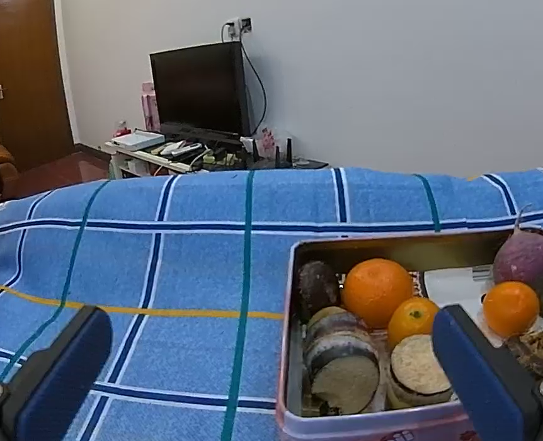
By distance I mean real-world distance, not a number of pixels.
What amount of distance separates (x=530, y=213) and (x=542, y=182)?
4.3 cm

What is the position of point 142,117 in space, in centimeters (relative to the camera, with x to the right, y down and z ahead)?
(-95.7, -75.5, 267.2)

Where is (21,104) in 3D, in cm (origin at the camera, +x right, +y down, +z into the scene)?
(-275.4, -123.2, 345.2)

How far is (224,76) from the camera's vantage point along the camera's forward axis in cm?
169.0

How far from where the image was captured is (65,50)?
3.558m

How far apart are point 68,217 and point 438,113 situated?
1.225 m

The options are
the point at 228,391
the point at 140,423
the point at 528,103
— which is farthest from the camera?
the point at 528,103

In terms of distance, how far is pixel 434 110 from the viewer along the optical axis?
3.983ft

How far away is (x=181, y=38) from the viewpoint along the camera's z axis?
2049 mm

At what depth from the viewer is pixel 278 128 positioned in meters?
1.766

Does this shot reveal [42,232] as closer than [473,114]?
Yes

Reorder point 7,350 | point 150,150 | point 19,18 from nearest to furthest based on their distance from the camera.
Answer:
1. point 7,350
2. point 150,150
3. point 19,18

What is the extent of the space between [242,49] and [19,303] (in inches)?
61.24

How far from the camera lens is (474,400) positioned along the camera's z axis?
79 mm

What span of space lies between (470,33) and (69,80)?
4062mm

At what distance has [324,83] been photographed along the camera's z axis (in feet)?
4.919

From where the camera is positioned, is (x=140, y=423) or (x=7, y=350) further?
(x=7, y=350)

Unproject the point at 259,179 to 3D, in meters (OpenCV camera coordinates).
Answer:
(-0.010, -0.037, 0.344)

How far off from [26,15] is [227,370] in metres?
4.601

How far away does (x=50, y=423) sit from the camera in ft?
0.221

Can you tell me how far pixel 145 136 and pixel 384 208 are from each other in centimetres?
215.3

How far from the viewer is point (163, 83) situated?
6.728 feet

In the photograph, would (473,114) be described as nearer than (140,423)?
No
